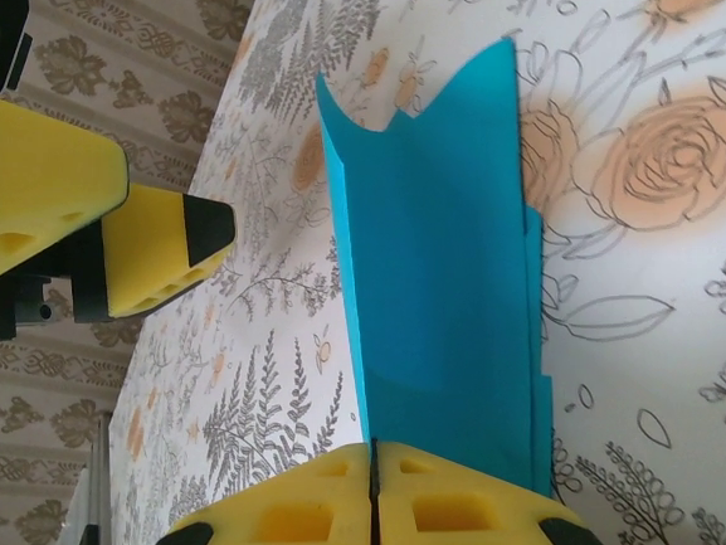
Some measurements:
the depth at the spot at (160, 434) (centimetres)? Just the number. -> 35.5
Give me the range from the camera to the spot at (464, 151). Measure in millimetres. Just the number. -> 138
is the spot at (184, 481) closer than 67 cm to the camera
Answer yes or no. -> yes
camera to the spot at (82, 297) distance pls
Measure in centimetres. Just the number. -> 19.4
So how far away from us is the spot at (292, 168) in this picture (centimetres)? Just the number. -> 27.4
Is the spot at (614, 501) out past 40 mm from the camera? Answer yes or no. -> yes
